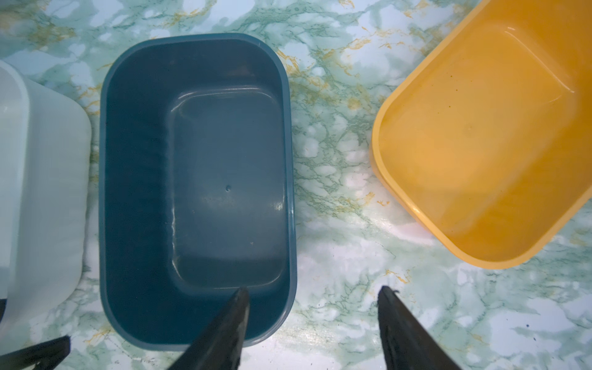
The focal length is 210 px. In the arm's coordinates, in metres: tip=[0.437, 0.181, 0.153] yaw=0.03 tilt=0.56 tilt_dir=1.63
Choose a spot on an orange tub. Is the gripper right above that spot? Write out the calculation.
Orange tub: pixel (482, 147)
Going straight down, the gripper lands at: (311, 241)
Offset right in the picture ≈ 0.188 m
Offset up in the picture ≈ 0.096 m
Picture right, in the arm's axes = (cos(yaw), sin(yaw)) = (cos(0.03), sin(0.03)) = (1.000, 0.030)
Picture up, in the arm's axes = (-sin(yaw), cos(yaw)) = (-0.030, 1.000)
Move = offset right × picture right + offset up × picture up = 0.188 × (1.000, 0.030) + 0.096 × (-0.030, 1.000) = (0.185, 0.102) m
New position = tip + move = (0.437, 0.181) + (0.185, 0.102) = (0.622, 0.283) m
Distance to move = √(0.185² + 0.102²) = 0.211 m
Lined up (within 0.02 m)? 0.211 ≥ 0.02, so no
